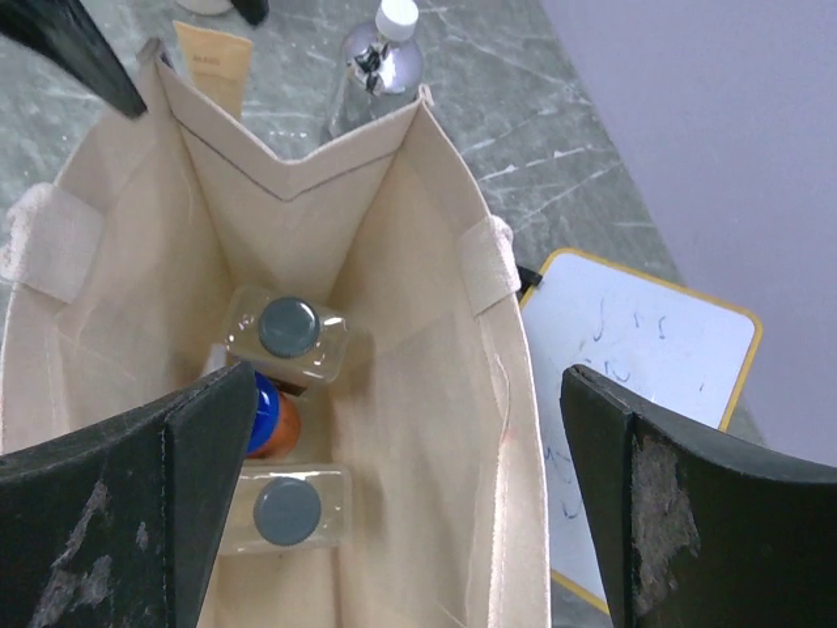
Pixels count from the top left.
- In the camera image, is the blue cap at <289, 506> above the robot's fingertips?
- No.
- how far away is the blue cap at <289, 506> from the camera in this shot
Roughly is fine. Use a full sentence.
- From where the picture was taken, the blue cap at <289, 506> is about 27 centimetres away.
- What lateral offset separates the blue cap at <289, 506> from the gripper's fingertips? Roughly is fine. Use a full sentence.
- Seen from the wrist camera, the blue cap at <289, 506> is offset from the fingertips by 7 centimetres left.
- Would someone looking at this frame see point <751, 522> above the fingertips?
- No.
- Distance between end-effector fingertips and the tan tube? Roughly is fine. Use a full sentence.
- The gap from the gripper tips to the tan tube is around 35 centimetres.
